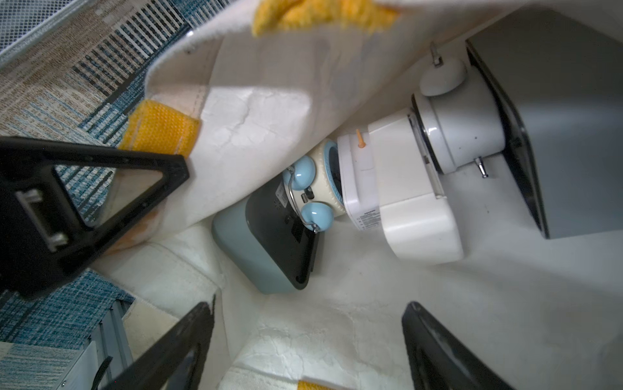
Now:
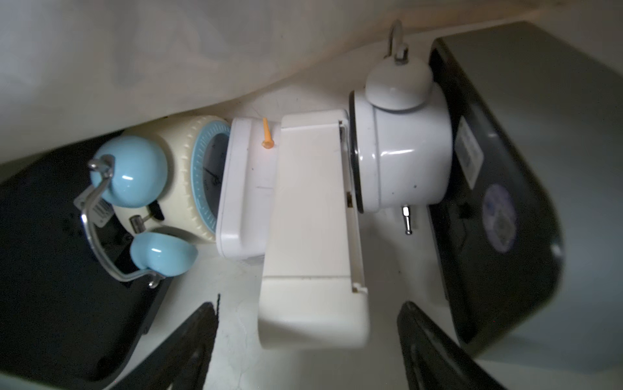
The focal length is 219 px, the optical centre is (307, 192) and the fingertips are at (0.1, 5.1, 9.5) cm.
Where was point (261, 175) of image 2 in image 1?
[362, 163]
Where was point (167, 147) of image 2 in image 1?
[311, 157]
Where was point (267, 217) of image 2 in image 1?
[373, 181]
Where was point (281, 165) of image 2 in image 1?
[375, 149]
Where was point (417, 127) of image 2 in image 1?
[465, 99]
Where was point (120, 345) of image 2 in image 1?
[303, 271]
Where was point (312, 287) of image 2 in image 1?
[411, 203]
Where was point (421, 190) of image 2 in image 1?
[482, 139]
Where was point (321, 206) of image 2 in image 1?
[406, 162]
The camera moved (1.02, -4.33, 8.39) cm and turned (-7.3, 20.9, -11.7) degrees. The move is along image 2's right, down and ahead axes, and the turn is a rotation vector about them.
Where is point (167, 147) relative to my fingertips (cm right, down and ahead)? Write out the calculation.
Match in image 1: (311, 157)
Lens distortion: small
Corrected for the turn = (311, 157) rotated by (7.3, -20.9, 11.7) degrees = (238, 118)
Parallax in x = 238 - 167 = 71 px
Pixels from centre = 238 - 307 = -69 px
Depth = (focal length × move right - pixels from centre × move ahead) / parallax = (219 × 1.02 - (-69) × 8.39) / 71 = (223.38 - (-578.91)) / 71 = 802.29 / 71 = 11.3 cm
Right of the camera = (x - centre x) × depth / focal length = (167 - 307) × 11.3 / 219 = -7.2 cm
Down from the camera = (y - centre y) × depth / focal length = (147 - 192) × 11.3 / 219 = -2.3 cm
From the fingertips = (right, down, depth) - fingertips = (-7.2, -2.3, 11.3) - (0.1, 5.1, 9.5) = (-7.3, -7.4, 1.8) cm
If I closed now, would that point be between the fingertips? no
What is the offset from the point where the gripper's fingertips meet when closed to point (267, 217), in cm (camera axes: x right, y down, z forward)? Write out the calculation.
Match in image 1: (373, 181)
Lens distortion: small
Corrected for the turn = (373, 181) rotated by (7.3, -20.9, 11.7) degrees = (296, 159)
Parallax in y = 159 - 217 = -58 px
Pixels from centre = 159 - 192 = -33 px
Depth = (focal length × move down - pixels from centre × move ahead) / parallax = (219 × (-4.33) - (-33) × 8.39) / (-58) = (-948.27 - (-276.87)) / (-58) = -671.4 / (-58) = 11.6 cm
Right of the camera = (x - centre x) × depth / focal length = (267 - 307) × 11.6 / 219 = -2.1 cm
Down from the camera = (y - centre y) × depth / focal length = (217 - 192) × 11.6 / 219 = 1.3 cm
From the fingertips = (right, down, depth) - fingertips = (-2.1, 1.3, 11.6) - (0.1, 5.1, 9.5) = (-2.2, -3.8, 2.1) cm
If I closed now, would that point be between the fingertips? no
